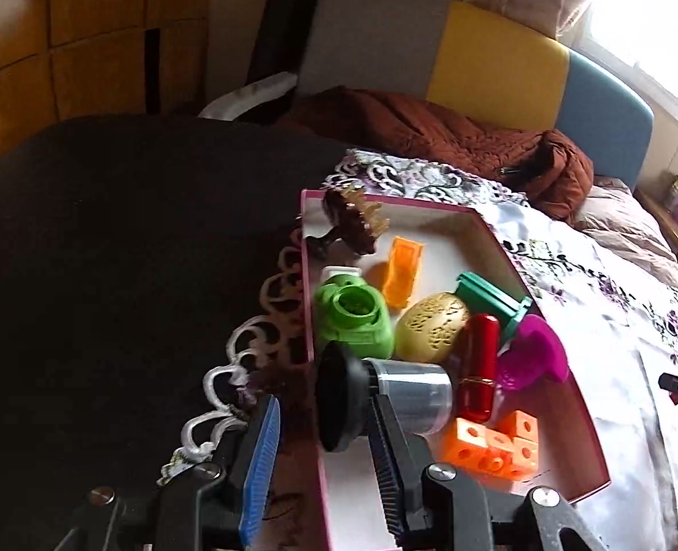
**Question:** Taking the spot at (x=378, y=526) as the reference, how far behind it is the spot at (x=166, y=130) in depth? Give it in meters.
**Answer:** 0.33 m

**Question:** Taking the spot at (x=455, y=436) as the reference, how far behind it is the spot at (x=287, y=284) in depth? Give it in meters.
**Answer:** 0.10 m

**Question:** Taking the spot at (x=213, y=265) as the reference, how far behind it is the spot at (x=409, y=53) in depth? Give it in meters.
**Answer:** 0.56 m

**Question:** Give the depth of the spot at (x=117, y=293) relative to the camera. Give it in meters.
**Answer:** 0.24 m

